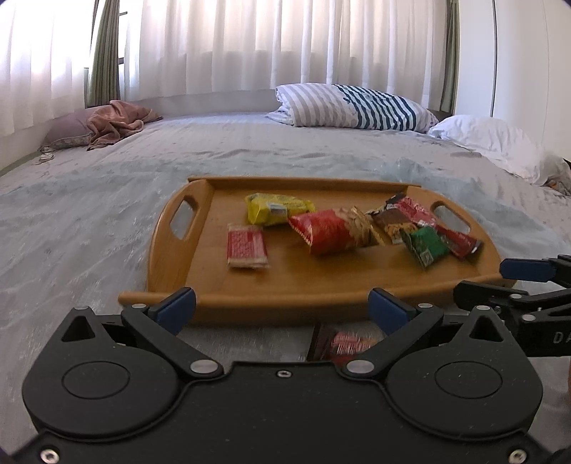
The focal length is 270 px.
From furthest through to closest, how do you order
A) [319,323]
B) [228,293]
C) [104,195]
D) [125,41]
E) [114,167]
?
[125,41]
[114,167]
[104,195]
[228,293]
[319,323]

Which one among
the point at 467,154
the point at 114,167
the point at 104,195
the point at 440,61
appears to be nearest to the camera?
the point at 104,195

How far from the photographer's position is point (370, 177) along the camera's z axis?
488 millimetres

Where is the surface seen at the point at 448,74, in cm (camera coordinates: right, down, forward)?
(119.7, -109.1, 144.1)

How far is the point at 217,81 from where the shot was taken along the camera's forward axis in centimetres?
140.9

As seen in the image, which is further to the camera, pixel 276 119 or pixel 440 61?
pixel 440 61

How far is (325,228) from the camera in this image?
237mm

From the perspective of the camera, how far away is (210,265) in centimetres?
23.3

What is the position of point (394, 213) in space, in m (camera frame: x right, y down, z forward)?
(0.136, -0.014, 0.308)

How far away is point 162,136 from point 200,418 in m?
0.972

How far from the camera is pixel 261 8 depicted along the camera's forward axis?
3.961 ft

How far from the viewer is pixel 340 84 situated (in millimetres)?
1499

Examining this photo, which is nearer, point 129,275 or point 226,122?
point 129,275

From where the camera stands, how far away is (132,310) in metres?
0.086

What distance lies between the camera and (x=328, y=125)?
112.8 centimetres

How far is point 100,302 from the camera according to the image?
18.0 centimetres

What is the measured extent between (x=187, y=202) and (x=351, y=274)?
20.9cm

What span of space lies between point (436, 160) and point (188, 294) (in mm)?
852

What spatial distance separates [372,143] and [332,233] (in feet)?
2.448

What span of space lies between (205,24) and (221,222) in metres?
1.562

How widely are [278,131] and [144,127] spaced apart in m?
0.704

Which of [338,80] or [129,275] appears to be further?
[338,80]

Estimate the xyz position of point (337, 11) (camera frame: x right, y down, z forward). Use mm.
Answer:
(327, -1323, 1237)
